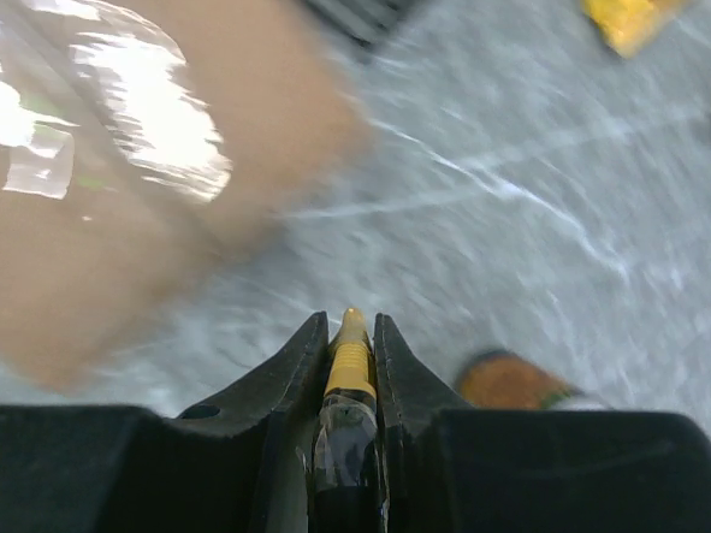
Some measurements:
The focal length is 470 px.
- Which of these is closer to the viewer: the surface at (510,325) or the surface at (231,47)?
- the surface at (231,47)
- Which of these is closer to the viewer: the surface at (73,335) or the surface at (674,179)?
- the surface at (73,335)
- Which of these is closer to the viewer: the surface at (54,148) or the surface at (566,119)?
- the surface at (54,148)
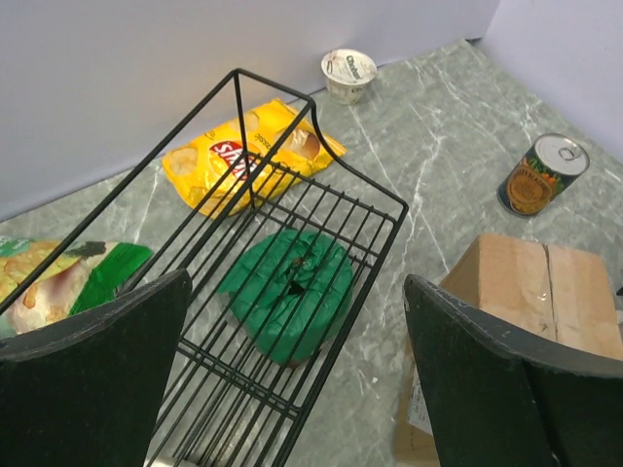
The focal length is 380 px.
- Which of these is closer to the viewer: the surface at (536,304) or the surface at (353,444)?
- the surface at (536,304)
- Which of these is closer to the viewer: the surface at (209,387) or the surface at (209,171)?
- the surface at (209,387)
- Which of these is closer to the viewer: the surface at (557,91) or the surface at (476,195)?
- the surface at (476,195)
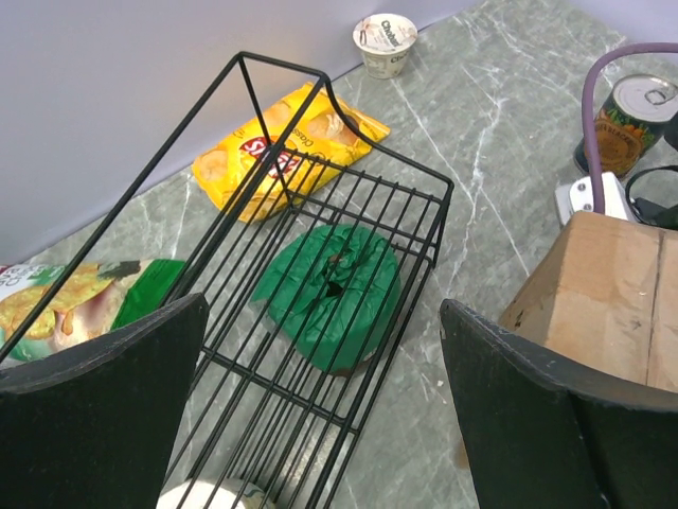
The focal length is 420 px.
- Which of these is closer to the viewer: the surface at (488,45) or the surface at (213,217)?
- the surface at (213,217)
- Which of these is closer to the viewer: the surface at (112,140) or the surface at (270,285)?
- the surface at (270,285)
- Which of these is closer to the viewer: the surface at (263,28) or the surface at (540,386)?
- the surface at (540,386)
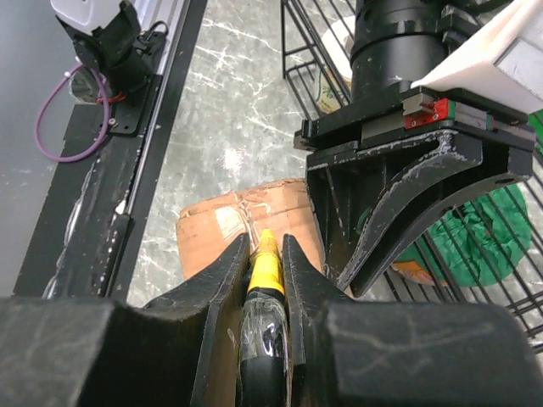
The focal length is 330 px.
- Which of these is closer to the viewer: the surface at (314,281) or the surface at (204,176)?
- the surface at (314,281)
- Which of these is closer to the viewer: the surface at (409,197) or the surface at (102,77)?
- the surface at (409,197)
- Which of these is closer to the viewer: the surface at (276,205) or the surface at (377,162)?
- the surface at (377,162)
